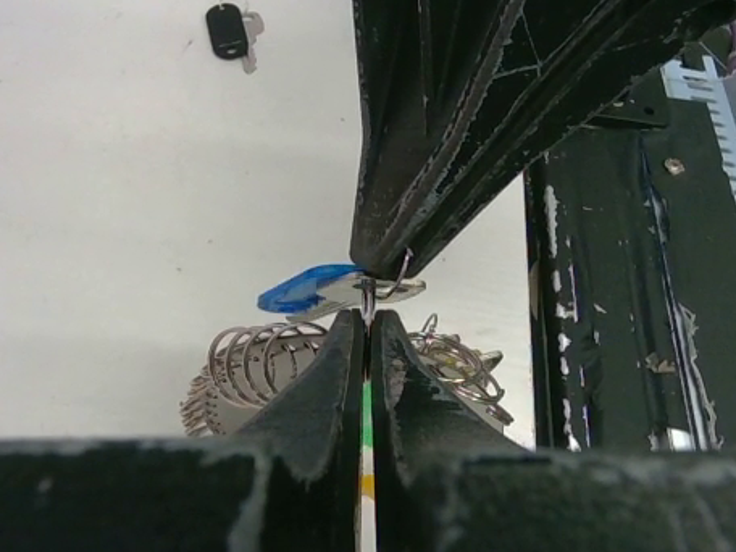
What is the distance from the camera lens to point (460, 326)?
30.3 centimetres

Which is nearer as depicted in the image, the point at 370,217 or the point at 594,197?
the point at 370,217

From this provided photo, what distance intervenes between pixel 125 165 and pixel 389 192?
0.244 m

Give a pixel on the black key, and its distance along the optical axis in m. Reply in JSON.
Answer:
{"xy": [228, 29], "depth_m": 0.380}

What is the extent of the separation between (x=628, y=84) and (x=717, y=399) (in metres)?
0.239

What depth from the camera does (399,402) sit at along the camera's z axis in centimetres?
9.1

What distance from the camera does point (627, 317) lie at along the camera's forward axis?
1.022ft

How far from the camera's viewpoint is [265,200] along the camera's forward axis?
32.6 cm

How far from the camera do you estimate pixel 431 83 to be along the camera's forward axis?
11.6cm

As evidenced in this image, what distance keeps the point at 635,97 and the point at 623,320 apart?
0.155m

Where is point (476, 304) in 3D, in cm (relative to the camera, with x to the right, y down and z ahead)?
(5.3, 1.4, 30.9)

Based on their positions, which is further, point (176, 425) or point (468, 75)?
point (176, 425)

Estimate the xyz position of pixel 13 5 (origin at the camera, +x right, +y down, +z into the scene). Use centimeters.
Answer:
(-21.8, -16.6, 37.8)

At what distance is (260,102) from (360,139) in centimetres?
6.2

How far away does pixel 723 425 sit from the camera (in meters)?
0.287

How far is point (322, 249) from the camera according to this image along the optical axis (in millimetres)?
316

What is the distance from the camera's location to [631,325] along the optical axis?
310 millimetres

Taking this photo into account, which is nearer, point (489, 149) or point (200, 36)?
point (489, 149)

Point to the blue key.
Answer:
[304, 288]
